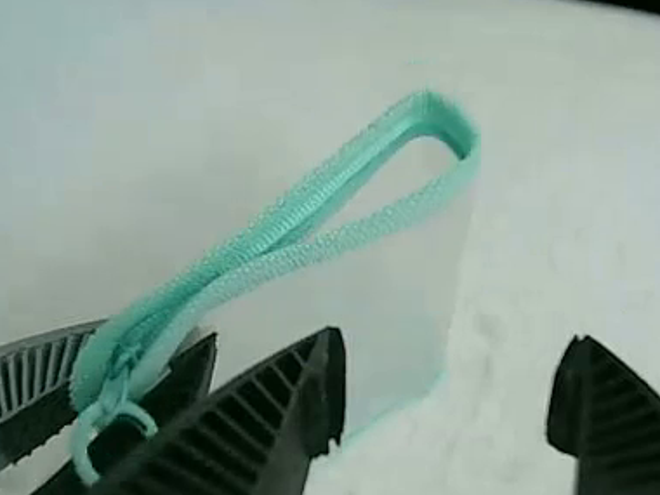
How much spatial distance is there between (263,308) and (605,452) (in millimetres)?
323

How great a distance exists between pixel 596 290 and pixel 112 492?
1.124 ft

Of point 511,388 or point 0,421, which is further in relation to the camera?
point 511,388

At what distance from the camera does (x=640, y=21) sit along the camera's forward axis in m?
0.461

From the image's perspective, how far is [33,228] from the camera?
448mm

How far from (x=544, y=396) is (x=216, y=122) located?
9.51 inches

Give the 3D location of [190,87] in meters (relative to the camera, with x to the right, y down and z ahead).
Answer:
(-0.084, -0.096, 0.477)

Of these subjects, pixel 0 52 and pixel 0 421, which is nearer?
pixel 0 421

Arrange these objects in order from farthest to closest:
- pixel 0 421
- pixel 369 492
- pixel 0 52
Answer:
pixel 0 52
pixel 369 492
pixel 0 421

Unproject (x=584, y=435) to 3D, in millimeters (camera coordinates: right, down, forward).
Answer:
(33, 25, 101)

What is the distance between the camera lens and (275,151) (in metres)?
0.451

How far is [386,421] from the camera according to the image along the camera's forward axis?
38.0 centimetres

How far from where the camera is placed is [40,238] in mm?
445

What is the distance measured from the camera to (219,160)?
1.486 feet

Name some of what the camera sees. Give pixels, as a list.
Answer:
- mint zipper (285, 233)

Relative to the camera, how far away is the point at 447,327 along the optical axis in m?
0.396

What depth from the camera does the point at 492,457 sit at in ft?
1.204

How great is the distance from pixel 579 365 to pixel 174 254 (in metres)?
0.337
